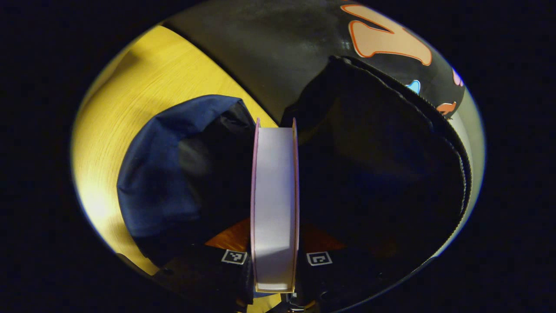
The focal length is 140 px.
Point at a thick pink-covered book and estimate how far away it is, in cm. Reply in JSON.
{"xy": [274, 191], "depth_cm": 10.4}
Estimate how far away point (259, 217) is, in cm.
9.7
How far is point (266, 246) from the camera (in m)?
0.088
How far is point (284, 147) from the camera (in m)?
0.116
